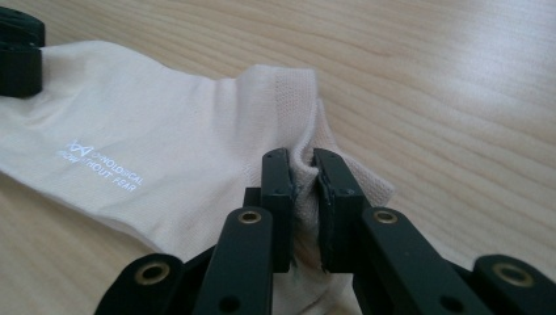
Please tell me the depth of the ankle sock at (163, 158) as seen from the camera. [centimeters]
I'd say 10.7 centimeters.
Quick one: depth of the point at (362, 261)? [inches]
Maybe 2.8 inches.
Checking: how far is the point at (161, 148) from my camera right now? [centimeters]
I'd say 11.0 centimeters.
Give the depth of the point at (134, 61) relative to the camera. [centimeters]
It's 14.4 centimeters away.
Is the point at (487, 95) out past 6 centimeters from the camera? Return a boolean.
True
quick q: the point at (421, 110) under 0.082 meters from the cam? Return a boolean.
False
